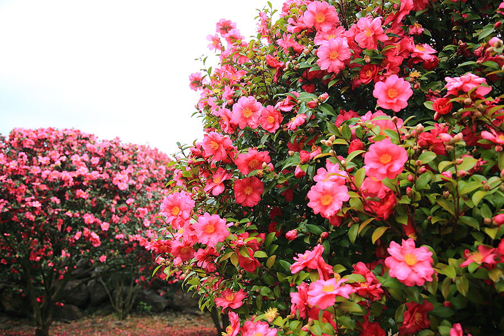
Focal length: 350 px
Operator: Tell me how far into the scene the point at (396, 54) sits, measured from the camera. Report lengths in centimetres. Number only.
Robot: 66.9
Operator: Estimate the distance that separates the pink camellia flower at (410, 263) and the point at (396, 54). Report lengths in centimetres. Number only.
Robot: 39.0
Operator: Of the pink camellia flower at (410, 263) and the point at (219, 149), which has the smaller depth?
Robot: pink camellia flower at (410, 263)
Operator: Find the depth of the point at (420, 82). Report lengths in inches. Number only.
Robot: 27.1
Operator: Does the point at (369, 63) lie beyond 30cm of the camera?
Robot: yes
